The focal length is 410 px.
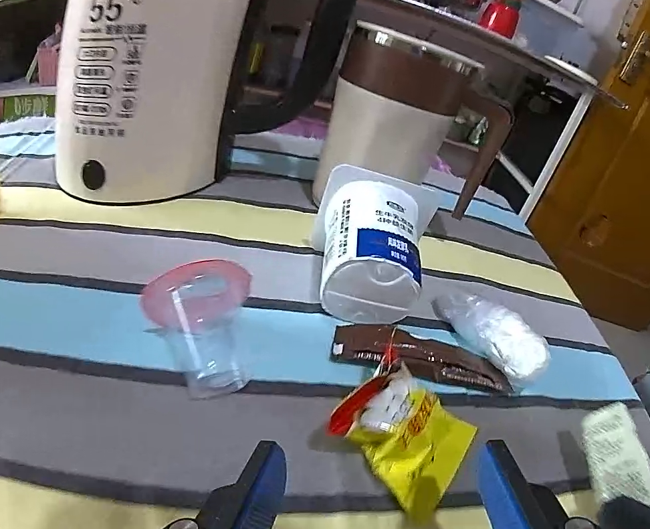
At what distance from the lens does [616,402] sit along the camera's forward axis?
0.667 feet

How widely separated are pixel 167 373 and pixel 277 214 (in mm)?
149

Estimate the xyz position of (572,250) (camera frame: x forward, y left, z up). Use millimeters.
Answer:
(1173, -798, 76)

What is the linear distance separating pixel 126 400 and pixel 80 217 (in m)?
0.15

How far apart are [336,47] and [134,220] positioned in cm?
16.5

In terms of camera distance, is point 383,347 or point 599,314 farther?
point 599,314

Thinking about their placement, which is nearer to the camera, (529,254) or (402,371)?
(402,371)

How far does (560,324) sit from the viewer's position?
0.26m

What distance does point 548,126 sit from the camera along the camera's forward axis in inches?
41.07

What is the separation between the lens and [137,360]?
15.8 cm

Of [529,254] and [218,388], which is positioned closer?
[218,388]

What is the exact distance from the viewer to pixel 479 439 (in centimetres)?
16.1

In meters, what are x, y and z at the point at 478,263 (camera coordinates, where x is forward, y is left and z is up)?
(0.294, -0.114, 0.003)

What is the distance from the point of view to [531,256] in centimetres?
33.8

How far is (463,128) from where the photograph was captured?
1136mm

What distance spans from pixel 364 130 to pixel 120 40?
16.2 cm

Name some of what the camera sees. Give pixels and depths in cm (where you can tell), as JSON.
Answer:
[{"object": "pale green wrapper", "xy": [620, 459], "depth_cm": 13.0}, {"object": "brown wrapper", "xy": [423, 358], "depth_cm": 18.4}, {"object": "clear cup", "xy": [209, 351]}, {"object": "tipped yoghurt tub", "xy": [373, 254], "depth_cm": 17.9}, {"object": "crumpled white wad", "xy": [497, 328], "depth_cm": 19.3}, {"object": "yellow snack bag", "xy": [413, 442], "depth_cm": 13.1}]

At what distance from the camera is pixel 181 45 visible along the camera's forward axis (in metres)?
0.21
